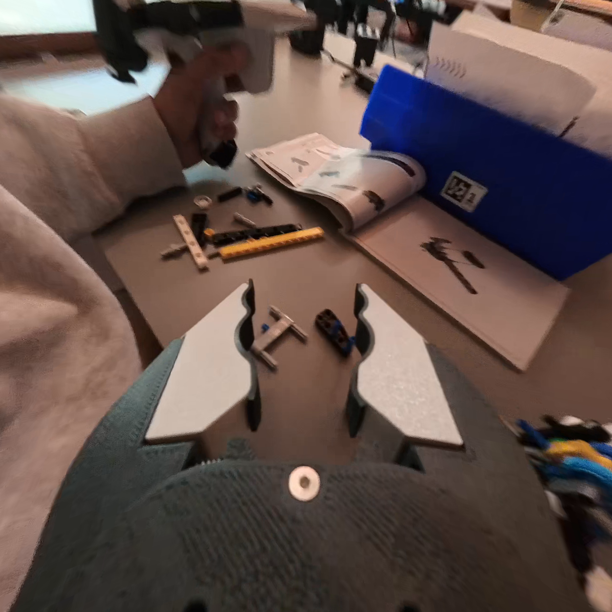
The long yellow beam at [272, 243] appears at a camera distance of 24.2 centimetres.
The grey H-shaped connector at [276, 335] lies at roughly 19.1 centimetres from the camera.
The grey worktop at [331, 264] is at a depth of 24.6 centimetres.
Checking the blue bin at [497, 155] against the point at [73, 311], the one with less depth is the point at [73, 311].
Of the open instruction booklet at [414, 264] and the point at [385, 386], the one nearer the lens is the point at [385, 386].
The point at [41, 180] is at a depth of 20.8 centimetres.
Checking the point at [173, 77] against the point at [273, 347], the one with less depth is the point at [273, 347].
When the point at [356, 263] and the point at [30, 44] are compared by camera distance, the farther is the point at [30, 44].
